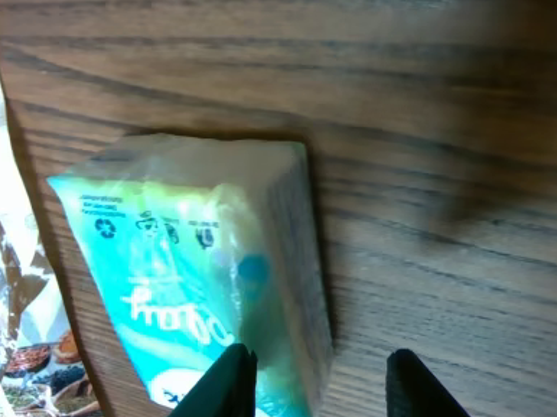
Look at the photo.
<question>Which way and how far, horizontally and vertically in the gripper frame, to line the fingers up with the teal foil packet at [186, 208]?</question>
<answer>left 0.03 meters, up 0.03 meters</answer>
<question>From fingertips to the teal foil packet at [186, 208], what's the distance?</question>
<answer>0.04 meters</answer>
